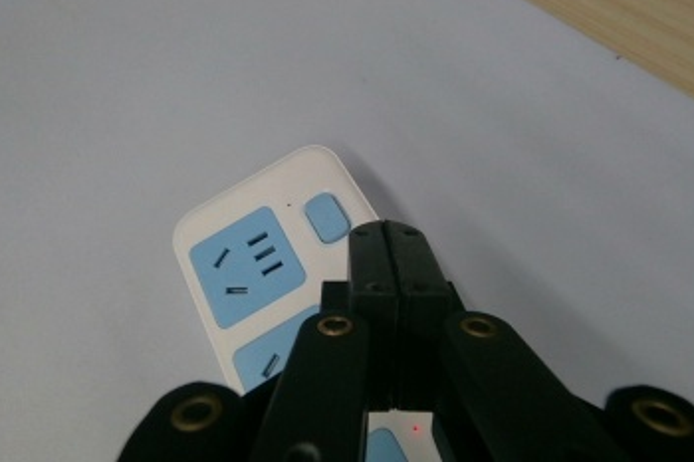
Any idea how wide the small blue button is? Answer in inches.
0.5 inches

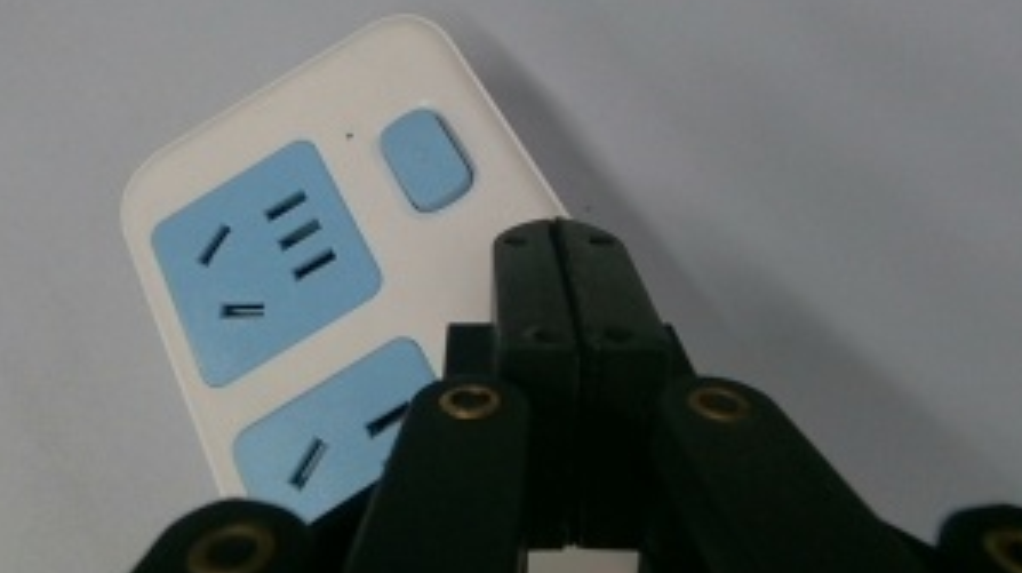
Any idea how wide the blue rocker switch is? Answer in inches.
0.5 inches

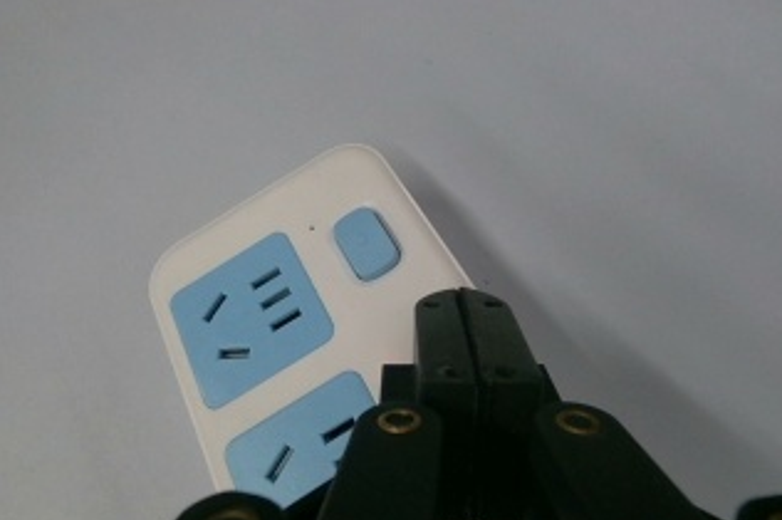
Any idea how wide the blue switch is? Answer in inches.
0.5 inches

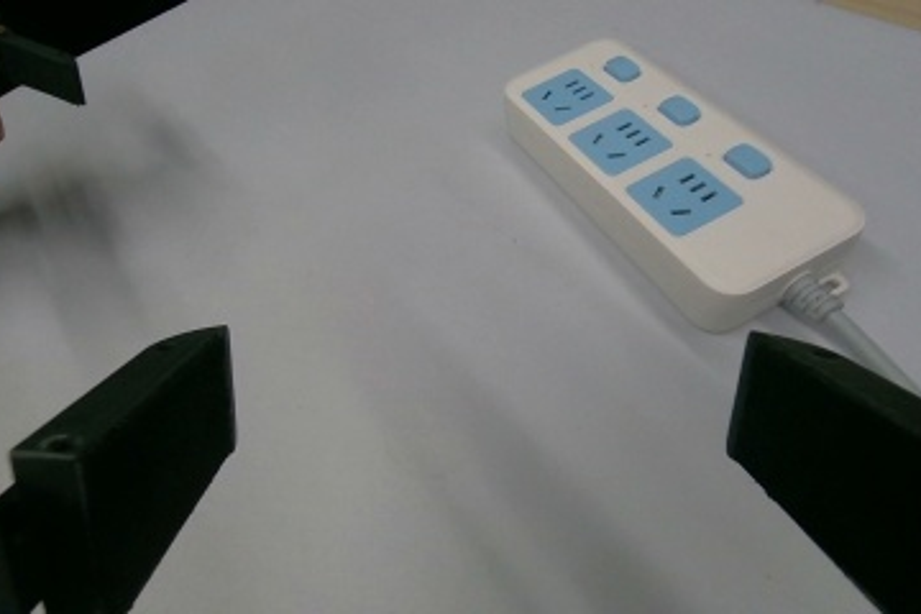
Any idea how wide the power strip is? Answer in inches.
3.0 inches

